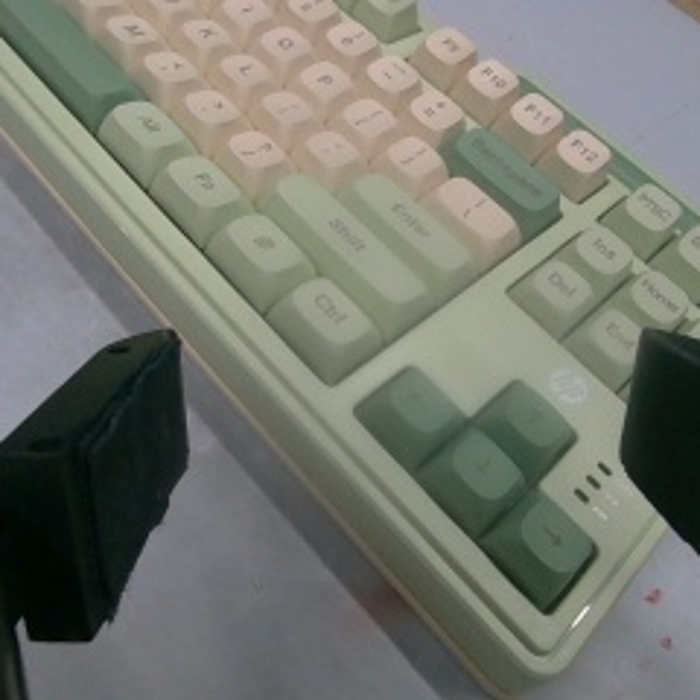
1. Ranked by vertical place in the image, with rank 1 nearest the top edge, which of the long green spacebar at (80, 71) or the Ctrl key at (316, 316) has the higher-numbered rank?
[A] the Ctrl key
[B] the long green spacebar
A
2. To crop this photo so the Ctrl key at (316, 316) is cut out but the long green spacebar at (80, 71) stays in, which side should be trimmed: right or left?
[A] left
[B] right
B
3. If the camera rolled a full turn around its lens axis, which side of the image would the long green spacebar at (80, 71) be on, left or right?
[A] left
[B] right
A
